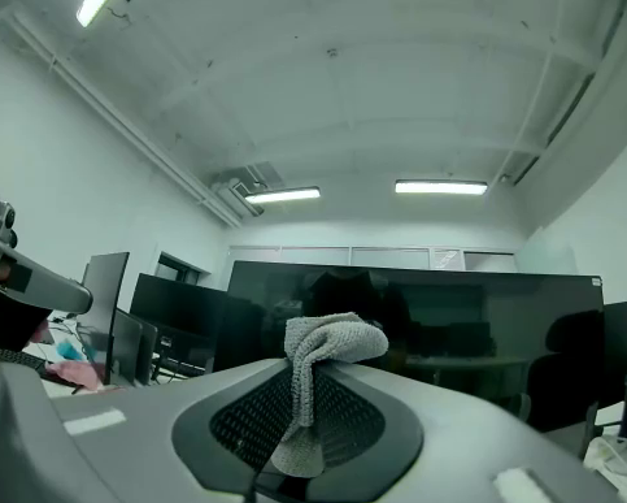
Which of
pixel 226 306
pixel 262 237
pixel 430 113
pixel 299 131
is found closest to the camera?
pixel 226 306

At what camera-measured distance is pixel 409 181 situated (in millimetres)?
2169

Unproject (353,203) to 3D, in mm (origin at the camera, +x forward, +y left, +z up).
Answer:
(3230, -678, 812)

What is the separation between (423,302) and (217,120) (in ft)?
10.419

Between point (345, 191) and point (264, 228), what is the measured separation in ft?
5.317

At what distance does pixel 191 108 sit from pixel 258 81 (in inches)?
41.31

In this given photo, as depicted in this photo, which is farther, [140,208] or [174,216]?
[174,216]

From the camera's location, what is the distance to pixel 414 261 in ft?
8.585

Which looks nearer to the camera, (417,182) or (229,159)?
(417,182)

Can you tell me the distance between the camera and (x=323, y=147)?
2.553m

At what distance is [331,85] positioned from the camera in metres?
1.855

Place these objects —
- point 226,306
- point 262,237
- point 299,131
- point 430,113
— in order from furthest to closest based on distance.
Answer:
1. point 262,237
2. point 299,131
3. point 430,113
4. point 226,306

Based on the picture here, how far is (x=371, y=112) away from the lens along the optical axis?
213.7cm

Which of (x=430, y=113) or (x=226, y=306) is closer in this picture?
(x=226, y=306)

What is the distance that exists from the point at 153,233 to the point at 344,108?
3121 mm

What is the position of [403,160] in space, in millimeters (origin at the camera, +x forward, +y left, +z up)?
(2772, -1393, 1418)

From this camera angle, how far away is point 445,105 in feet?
5.930

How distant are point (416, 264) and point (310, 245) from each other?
1.620 m

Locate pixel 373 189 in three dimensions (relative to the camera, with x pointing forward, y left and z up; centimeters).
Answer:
(322.1, -102.3, 107.0)

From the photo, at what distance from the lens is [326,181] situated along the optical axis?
354.2 centimetres

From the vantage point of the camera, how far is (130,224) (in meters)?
2.022

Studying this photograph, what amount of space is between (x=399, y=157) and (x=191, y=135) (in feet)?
10.611

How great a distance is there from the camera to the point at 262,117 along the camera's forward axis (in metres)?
2.324
